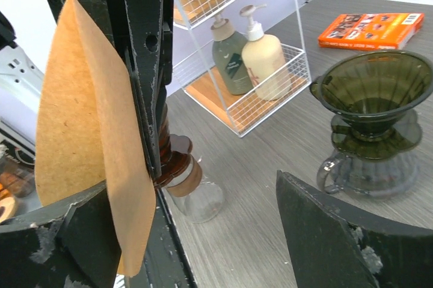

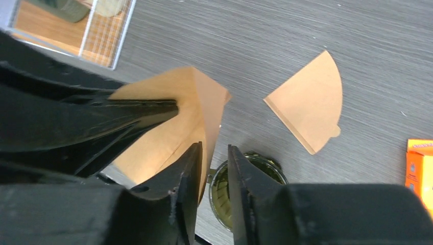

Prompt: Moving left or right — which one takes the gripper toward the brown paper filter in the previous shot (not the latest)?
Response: left

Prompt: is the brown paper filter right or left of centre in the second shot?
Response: right

